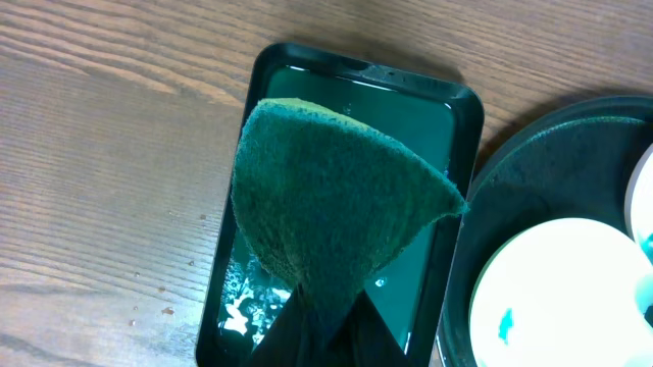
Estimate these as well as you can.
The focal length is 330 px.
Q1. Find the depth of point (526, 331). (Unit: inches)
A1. 12.3 inches

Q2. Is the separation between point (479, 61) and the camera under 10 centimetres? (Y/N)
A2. N

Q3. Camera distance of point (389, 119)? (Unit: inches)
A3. 11.7 inches

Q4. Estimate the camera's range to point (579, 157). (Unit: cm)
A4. 31.4 centimetres

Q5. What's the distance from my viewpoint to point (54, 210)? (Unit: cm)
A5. 28.2 centimetres

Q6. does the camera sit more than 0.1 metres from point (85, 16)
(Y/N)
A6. Y

